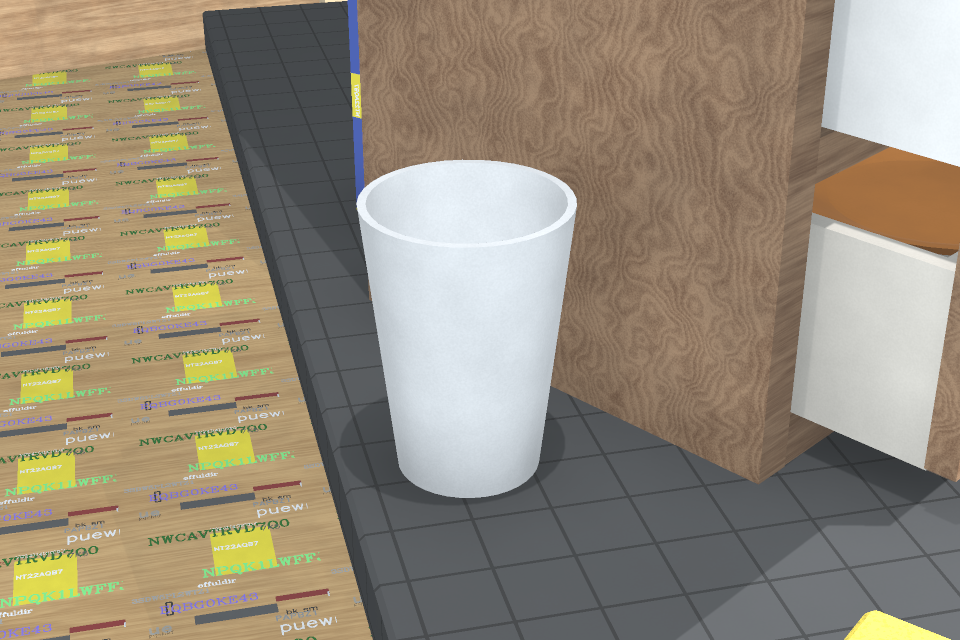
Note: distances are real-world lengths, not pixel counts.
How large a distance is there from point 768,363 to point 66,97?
3.07 metres

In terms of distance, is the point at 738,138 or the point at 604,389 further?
the point at 604,389

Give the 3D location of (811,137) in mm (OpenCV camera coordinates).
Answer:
(106, -58, 489)

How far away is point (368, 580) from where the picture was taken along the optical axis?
504 mm

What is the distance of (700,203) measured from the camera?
20.36 inches

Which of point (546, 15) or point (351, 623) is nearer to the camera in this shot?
point (546, 15)

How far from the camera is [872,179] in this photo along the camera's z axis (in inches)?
28.73

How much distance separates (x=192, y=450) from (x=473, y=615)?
167.2 cm

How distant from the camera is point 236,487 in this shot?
202.1cm

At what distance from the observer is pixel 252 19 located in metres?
1.04

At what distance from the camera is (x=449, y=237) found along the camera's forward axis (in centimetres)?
55.0

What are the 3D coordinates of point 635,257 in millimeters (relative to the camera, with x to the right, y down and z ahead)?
(56, -22, 547)

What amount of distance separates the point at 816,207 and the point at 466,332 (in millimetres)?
248

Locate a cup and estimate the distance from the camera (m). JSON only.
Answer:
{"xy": [467, 315], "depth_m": 0.492}

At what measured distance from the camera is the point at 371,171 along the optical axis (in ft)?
2.10

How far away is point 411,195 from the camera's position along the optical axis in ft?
1.76

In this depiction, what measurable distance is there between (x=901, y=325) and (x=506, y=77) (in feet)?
0.55

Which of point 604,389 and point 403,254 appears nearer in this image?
point 403,254
